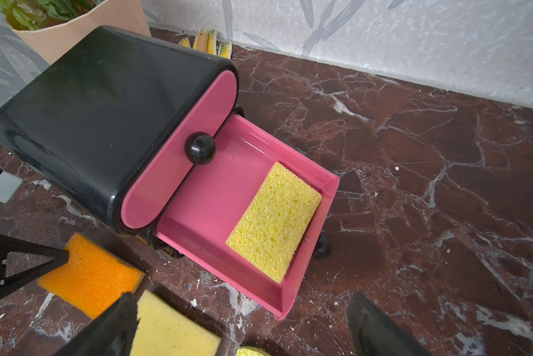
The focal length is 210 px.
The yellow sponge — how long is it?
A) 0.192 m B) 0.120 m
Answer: B
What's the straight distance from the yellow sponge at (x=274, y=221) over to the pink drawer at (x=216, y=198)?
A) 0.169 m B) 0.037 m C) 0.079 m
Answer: C
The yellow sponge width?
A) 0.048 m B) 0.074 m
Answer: B
